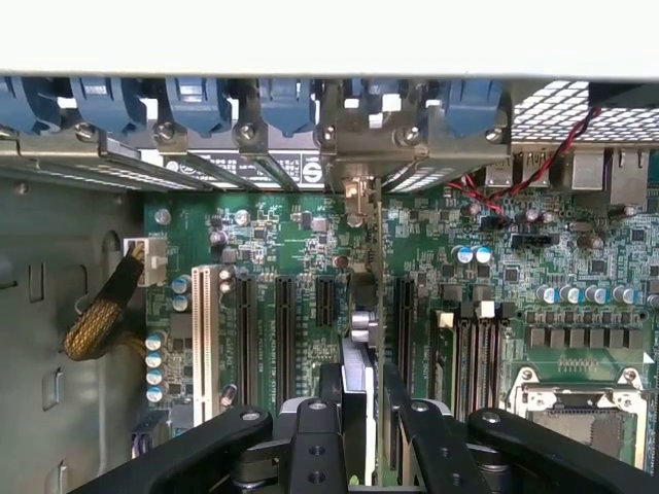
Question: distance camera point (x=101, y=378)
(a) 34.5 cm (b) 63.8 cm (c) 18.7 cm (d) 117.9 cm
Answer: (c)

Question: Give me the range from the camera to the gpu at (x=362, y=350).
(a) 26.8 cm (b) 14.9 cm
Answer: (b)

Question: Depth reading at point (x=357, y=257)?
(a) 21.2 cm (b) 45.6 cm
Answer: (a)

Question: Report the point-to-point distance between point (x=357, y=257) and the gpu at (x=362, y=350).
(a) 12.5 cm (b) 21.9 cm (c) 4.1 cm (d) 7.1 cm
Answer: (d)

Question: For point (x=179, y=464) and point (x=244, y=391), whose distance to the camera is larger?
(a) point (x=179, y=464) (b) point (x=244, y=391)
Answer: (b)

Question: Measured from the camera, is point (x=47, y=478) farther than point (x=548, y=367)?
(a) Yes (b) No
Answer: (b)

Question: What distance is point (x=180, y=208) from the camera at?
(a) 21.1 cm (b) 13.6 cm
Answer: (a)

